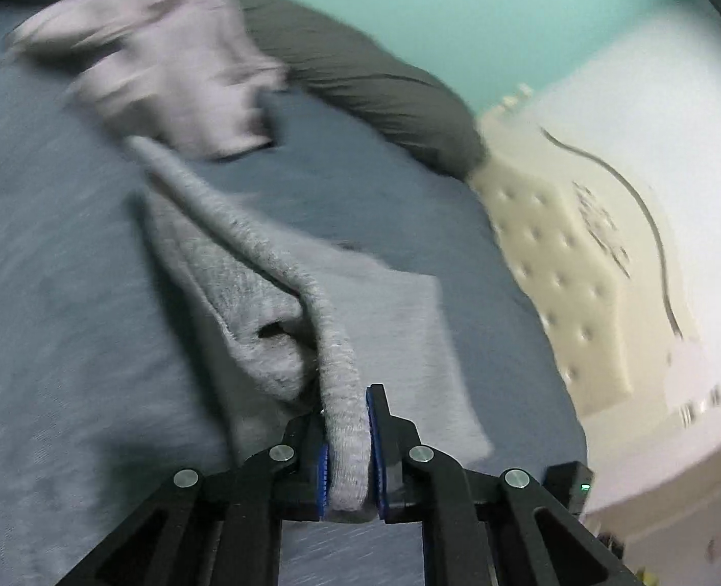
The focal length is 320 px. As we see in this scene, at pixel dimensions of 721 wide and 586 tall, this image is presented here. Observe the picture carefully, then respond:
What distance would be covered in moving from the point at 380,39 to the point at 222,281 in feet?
3.409

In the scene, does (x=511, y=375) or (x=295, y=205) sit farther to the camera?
(x=511, y=375)

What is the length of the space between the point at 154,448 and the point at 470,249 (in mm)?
848

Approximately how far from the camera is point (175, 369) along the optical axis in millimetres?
191

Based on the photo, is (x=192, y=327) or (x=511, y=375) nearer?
(x=192, y=327)

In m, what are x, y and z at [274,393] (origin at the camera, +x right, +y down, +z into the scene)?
(-0.039, 0.045, 0.138)

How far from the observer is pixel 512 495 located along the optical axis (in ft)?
0.194

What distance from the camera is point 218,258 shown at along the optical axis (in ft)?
0.474

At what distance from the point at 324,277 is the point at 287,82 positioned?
541 millimetres

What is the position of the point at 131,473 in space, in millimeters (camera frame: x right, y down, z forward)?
(-136, 104, 134)

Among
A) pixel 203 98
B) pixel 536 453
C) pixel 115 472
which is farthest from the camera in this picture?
pixel 536 453

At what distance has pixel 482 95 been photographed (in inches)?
40.69

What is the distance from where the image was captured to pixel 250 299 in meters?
0.139

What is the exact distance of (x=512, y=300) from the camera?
89.1 centimetres

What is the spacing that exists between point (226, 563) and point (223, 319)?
0.360 feet

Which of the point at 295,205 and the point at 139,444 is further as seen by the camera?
the point at 295,205

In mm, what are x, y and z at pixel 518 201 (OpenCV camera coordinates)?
(558, -333, 1025)

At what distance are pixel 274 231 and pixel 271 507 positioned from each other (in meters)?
0.303

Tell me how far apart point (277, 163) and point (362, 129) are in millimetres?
450

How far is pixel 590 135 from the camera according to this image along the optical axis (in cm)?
83.9

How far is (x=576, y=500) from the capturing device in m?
0.237

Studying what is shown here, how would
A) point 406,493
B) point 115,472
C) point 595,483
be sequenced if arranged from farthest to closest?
1. point 595,483
2. point 115,472
3. point 406,493

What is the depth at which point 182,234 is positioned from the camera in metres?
0.142
